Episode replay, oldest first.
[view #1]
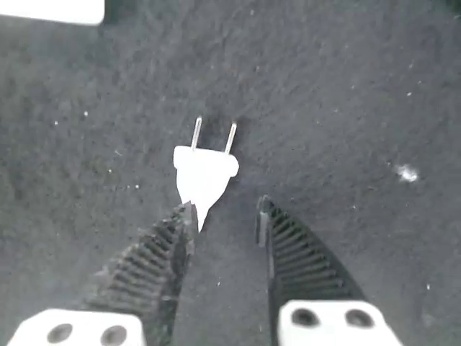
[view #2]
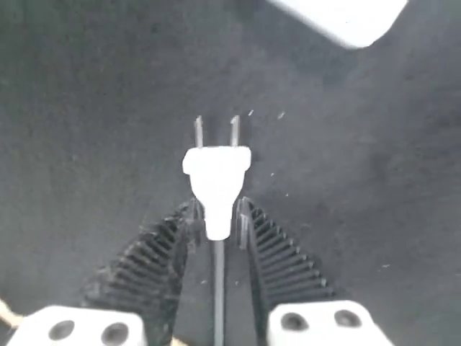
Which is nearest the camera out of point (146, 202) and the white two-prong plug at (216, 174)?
white two-prong plug at (216, 174)
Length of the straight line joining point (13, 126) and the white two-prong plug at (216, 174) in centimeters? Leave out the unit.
8.0
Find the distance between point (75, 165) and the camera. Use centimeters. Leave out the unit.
13.1
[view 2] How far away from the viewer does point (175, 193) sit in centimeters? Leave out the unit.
13.6
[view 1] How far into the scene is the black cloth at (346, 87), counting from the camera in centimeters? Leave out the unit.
12.3
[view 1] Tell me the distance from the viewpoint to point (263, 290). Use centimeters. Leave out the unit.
15.1
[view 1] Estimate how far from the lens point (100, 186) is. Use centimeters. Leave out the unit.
13.2
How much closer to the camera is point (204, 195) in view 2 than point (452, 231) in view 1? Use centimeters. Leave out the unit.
2.6
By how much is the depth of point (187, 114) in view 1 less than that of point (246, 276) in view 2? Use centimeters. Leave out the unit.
2.6
